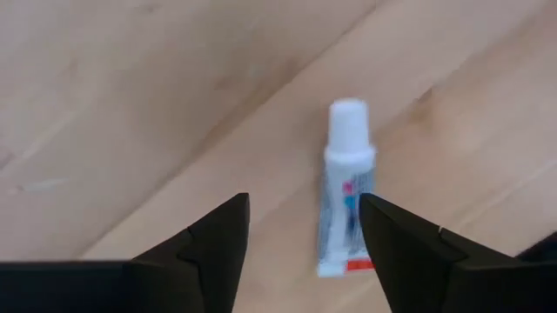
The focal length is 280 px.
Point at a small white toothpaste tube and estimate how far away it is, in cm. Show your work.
Position in the image: (349, 182)
Edge pixels: (322, 187), (372, 188)
Span in the image = sqrt((372 - 322)^2 + (188 - 187)^2) = 50 px
Physical span ≈ 2.4 cm
Depth = focal length * physical span / span in the image = 280 * 2.4 / 50 = 13.4 cm
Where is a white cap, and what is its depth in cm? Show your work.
Position in the image: (349, 129)
Edge pixels: (348, 98), (348, 152)
Span in the image = 152 - 98 = 54 px
Physical span ≈ 2.3 cm
Depth = focal length * physical span / span in the image = 280 * 2.3 / 54 = 11.9 cm
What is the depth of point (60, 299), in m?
0.036
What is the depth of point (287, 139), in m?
0.135
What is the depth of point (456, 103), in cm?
14.3
